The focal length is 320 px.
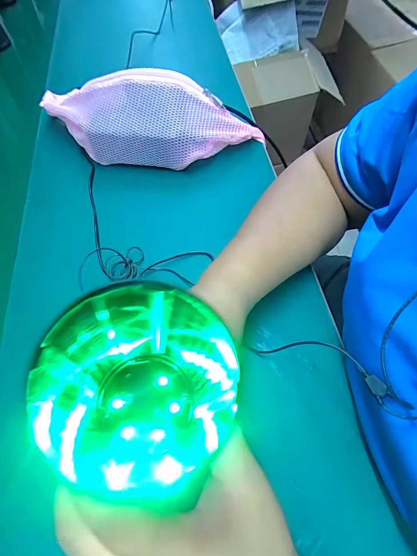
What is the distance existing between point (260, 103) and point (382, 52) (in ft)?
1.424

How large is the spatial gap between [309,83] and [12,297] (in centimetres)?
87.6

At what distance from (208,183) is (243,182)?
0.055 meters

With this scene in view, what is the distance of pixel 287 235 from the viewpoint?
301 millimetres

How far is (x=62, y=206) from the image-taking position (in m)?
0.438

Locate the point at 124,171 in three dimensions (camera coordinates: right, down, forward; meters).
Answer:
(-0.122, -0.154, 0.456)

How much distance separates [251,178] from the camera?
18.29 inches

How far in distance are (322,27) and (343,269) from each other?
0.958m

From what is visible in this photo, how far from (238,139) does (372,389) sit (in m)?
0.363

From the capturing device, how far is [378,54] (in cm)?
93.7

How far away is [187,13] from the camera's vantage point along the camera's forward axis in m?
0.740

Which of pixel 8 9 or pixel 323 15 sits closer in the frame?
pixel 8 9

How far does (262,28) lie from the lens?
32.76 inches

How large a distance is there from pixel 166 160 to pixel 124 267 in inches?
6.79

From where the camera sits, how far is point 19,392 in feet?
1.413

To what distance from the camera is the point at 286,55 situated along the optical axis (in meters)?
0.865

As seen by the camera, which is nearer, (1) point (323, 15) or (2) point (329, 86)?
(2) point (329, 86)

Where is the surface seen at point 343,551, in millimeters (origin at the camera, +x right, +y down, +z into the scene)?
(103, 208, 241)

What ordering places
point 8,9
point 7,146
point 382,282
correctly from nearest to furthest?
1. point 382,282
2. point 7,146
3. point 8,9

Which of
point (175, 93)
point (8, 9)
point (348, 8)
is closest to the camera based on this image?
point (175, 93)

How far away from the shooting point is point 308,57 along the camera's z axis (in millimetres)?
878

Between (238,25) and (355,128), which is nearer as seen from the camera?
(355,128)

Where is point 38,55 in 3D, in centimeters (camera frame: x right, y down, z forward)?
(-43.1, -56.4, 80.2)
